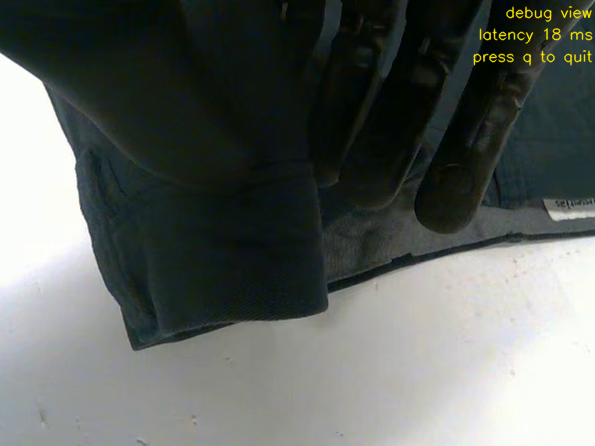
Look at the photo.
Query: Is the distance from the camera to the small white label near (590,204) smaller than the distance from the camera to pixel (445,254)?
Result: no
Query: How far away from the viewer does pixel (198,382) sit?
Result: approximately 6.3 inches
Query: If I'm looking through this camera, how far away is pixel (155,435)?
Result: approximately 5.9 inches
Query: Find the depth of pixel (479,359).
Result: approximately 7.8 inches
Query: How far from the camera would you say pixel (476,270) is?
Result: approximately 8.5 inches
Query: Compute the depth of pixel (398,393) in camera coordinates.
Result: approximately 7.1 inches
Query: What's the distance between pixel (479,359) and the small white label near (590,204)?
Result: approximately 4.7 inches
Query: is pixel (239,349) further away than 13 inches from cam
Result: no
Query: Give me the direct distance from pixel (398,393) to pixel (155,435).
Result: approximately 3.6 inches
